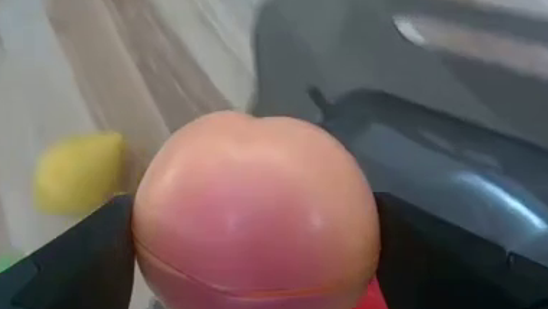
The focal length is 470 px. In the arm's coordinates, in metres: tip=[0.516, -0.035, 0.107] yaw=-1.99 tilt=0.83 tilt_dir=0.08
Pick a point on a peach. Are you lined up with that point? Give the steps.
Peach: at (257, 227)
Where the gripper would land if it went straight down: (253, 209)
Offset right in the picture ≈ 0.010 m
Offset up in the picture ≈ -0.008 m
Picture right, in the arm's axes = (cos(yaw), sin(yaw)) = (cos(-1.99), sin(-1.99)) = (-0.407, -0.913)
Picture up, in the arm's axes = (-sin(yaw), cos(yaw)) = (0.913, -0.407)
Move = offset right × picture right + offset up × picture up = 0.010 × (-0.407, -0.913) + (-0.008) × (0.913, -0.407) = (-0.011, -0.006) m
Target = tip + move = (0.516, -0.035) + (-0.011, -0.006) = (0.505, -0.041) m
Length of the move = √((-0.011)² + (-0.006)²) = 0.013 m
Lined up (within 0.02 m)? 0.013 < 0.02, so yes
